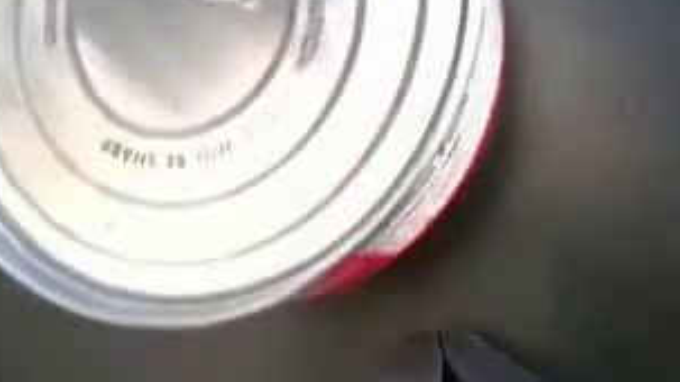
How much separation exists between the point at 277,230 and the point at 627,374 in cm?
5.6

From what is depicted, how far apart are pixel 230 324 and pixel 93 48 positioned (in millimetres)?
52

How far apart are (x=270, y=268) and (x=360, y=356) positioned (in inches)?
1.00

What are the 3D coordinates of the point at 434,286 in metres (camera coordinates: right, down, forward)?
(0.015, 0.015, 0.116)

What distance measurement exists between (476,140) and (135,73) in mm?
57

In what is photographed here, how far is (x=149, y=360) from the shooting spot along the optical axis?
0.432ft

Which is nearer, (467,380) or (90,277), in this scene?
(467,380)

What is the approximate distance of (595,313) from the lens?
0.108 meters

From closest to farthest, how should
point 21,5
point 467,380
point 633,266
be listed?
1. point 467,380
2. point 633,266
3. point 21,5

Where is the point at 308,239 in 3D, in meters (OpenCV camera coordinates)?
(-0.004, 0.007, 0.104)

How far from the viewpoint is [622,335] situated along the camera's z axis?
0.106 metres

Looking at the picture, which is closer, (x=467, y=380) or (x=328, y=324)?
(x=467, y=380)

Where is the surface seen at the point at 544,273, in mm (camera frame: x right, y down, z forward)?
(32, 13, 111)

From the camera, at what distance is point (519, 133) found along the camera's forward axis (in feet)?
0.375

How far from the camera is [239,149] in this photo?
4.45 inches

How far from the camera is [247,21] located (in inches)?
4.61

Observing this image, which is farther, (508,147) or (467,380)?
(508,147)

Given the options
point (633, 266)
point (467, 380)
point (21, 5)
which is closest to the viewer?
point (467, 380)

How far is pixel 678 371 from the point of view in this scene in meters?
0.103

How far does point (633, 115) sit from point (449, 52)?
31 millimetres

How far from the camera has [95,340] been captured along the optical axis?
13.6cm

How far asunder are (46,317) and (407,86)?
8.4cm

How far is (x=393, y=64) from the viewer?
0.347 ft
